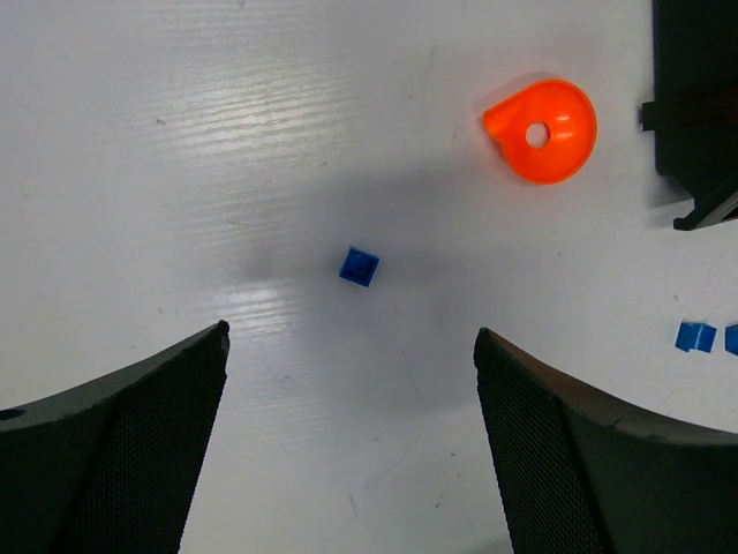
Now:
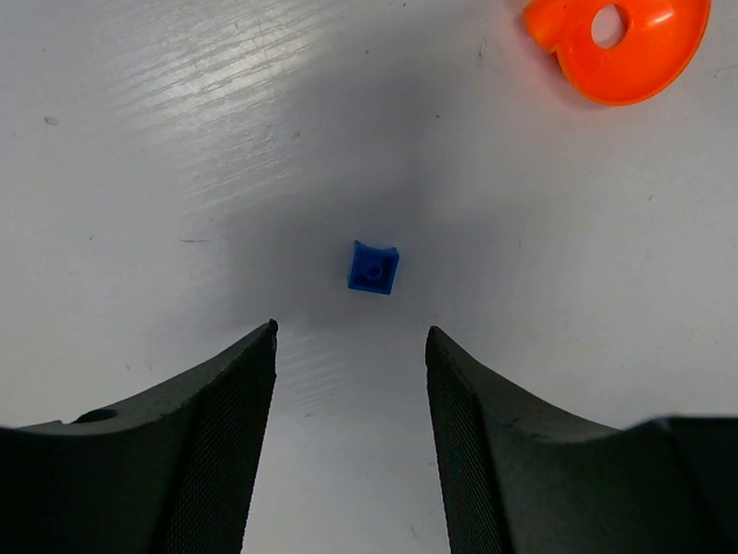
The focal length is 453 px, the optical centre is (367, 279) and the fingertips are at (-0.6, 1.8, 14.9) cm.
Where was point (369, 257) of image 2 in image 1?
[358, 257]
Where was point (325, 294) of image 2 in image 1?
[320, 280]
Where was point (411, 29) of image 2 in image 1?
[411, 111]
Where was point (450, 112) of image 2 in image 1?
[430, 169]
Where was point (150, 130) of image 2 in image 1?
[224, 142]
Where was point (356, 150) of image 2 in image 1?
[363, 182]
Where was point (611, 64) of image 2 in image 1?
[537, 157]
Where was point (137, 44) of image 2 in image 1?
[233, 85]
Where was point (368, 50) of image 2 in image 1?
[382, 118]
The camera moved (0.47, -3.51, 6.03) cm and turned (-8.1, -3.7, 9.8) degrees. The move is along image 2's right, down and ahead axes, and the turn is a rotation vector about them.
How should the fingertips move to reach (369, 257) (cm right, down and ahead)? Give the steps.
Match in image 1: (358, 257)
Lens distortion: small
With the camera's turn undone = (358, 257) rotated by (8.1, 3.7, -9.8) degrees = (378, 192)
Disparity in y = 192 − 257 = -65 px
Pixels from centre = 192 − 279 = -87 px
Depth = (focal length × move down − pixels from centre × move ahead) ÷ disparity = (453 × (-3.51) − (-87) × 6.03) ÷ (-65) = (-1590.03 − (-524.61)) ÷ (-65) = -1065.42 ÷ (-65) = 16.4 cm
Right of the camera = (x − centre x) × depth ÷ focal length = (369 − 367) × 16.4 ÷ 453 = 0.1 cm
Down from the camera = (y − centre y) × depth ÷ focal length = (257 − 279) × 16.4 ÷ 453 = -0.8 cm
Offset = (right, down, depth) − fingertips = (0.1, -0.8, 16.4) − (-0.6, 1.8, 14.9) = (0.7, -2.6, 1.5) cm
Between the fingers? no
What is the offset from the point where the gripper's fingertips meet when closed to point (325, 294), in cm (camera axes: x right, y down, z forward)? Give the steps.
Match in image 1: (320, 280)
Lens distortion: small
With the camera's turn undone = (320, 280) rotated by (8.1, 3.7, -9.8) degrees = (344, 222)
Disparity in y = 222 − 294 = -72 px
Pixels from centre = 222 − 279 = -57 px
Depth = (focal length × move down − pixels from centre × move ahead) ÷ disparity = (453 × (-3.51) − (-57) × 6.03) ÷ (-72) = (-1590.03 − (-343.71)) ÷ (-72) = -1246.32 ÷ (-72) = 17.3 cm
Right of the camera = (x − centre x) × depth ÷ focal length = (325 − 367) × 17.3 ÷ 453 = -1.6 cm
Down from the camera = (y − centre y) × depth ÷ focal length = (294 − 279) × 17.3 ÷ 453 = 0.6 cm
Offset = (right, down, depth) − fingertips = (-1.6, 0.6, 17.3) − (-0.6, 1.8, 14.9) = (-1.0, -1.2, 2.4) cm
Between the fingers? no
